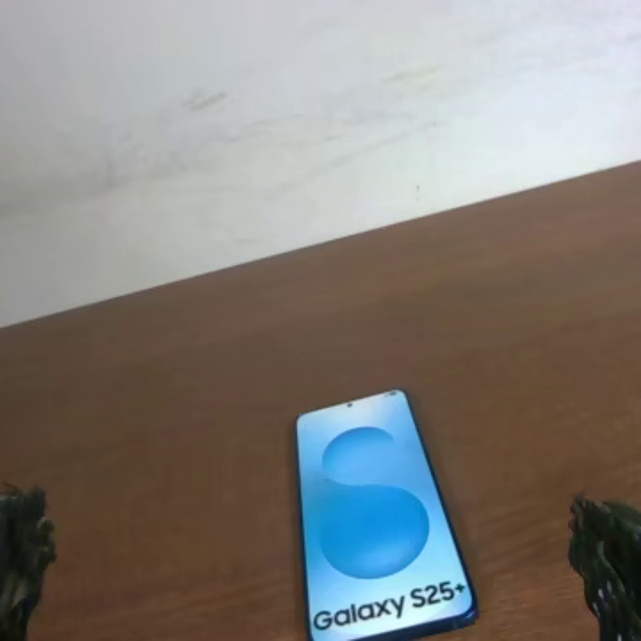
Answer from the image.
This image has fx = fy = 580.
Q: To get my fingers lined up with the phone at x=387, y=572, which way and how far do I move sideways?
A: Something like 0.030 metres to the right.
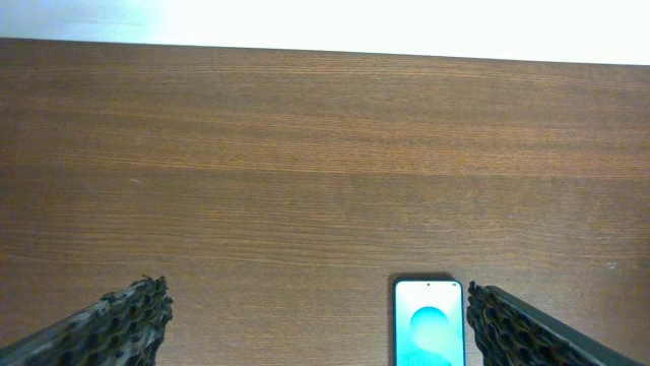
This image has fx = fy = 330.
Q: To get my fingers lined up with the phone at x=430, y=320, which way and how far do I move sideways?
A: Something like 0.112 metres to the right.
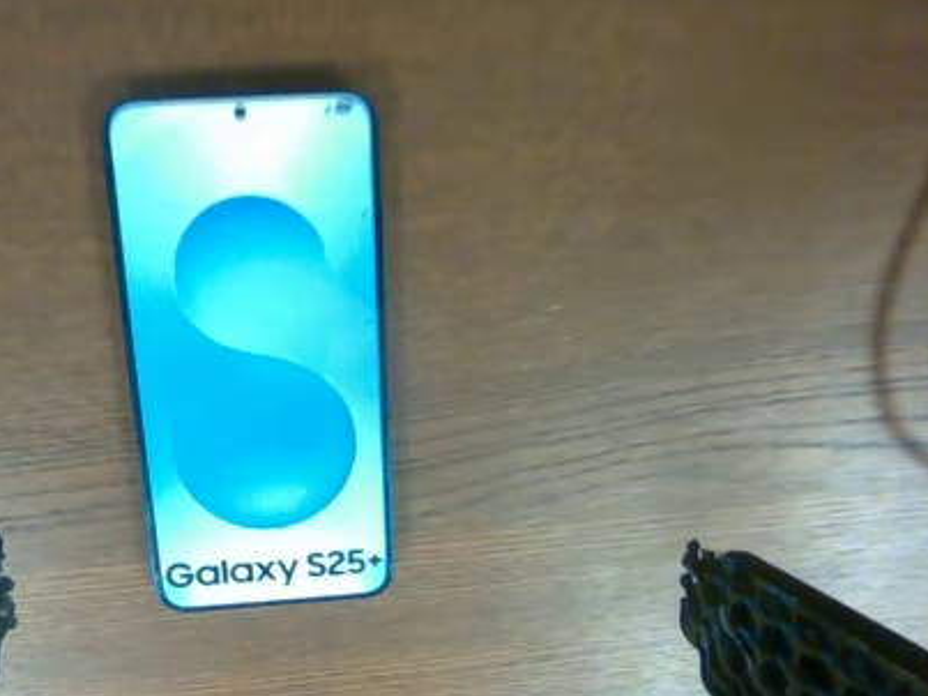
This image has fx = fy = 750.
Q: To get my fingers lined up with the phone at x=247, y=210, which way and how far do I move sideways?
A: Something like 0.032 metres to the left.
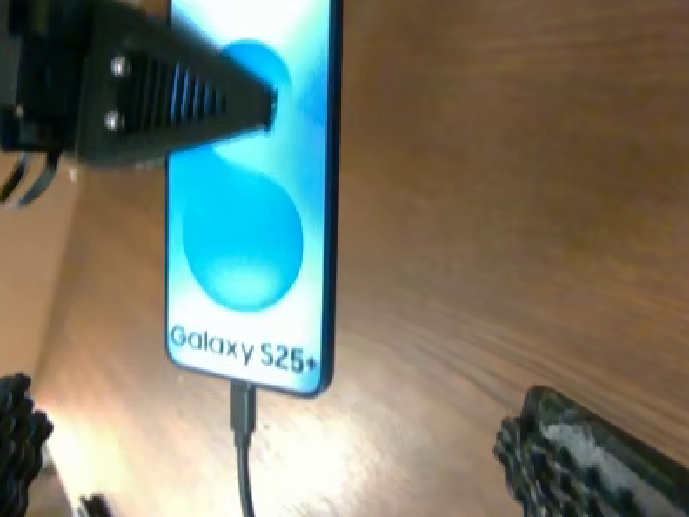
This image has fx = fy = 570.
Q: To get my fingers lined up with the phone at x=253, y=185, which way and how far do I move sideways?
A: Something like 0.011 metres to the left.
